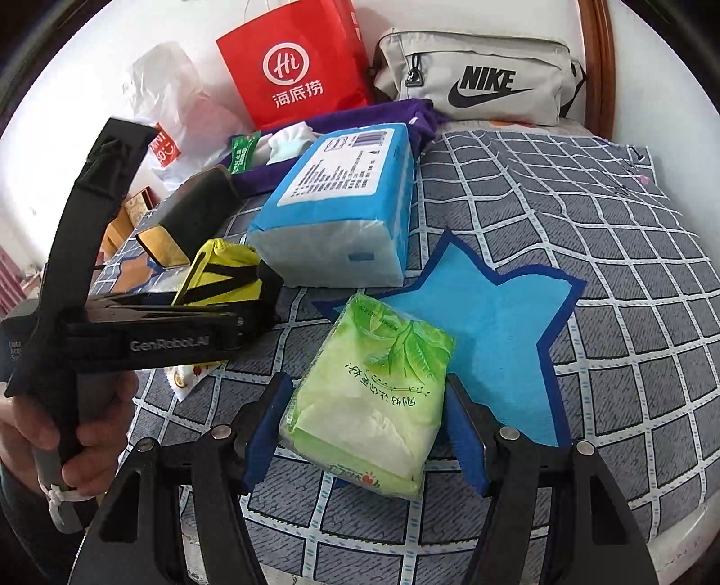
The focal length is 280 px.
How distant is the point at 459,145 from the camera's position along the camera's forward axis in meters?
0.279

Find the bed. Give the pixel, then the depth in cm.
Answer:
(563, 216), 16.8 cm

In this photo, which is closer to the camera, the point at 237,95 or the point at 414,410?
the point at 414,410

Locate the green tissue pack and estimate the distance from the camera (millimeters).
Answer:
[374, 396], 95 millimeters

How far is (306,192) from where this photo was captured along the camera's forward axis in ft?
0.524

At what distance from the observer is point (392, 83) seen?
355mm

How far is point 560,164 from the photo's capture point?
23.1 cm

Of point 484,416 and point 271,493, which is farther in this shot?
point 271,493

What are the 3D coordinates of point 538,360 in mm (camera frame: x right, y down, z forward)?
(85, 27, 116)

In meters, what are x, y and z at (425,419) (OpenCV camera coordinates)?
(0.022, 0.042, 0.095)

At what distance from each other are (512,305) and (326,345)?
0.334 ft

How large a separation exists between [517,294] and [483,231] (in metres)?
0.065

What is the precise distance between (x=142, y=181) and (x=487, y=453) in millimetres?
1085

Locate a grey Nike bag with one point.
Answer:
[477,77]

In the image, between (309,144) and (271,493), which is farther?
(309,144)

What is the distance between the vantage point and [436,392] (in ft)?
0.340

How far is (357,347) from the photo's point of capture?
107mm

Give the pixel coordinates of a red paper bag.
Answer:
(297, 63)

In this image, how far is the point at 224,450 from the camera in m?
0.066

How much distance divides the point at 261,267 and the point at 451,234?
13.5 centimetres

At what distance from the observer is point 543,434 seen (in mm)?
97
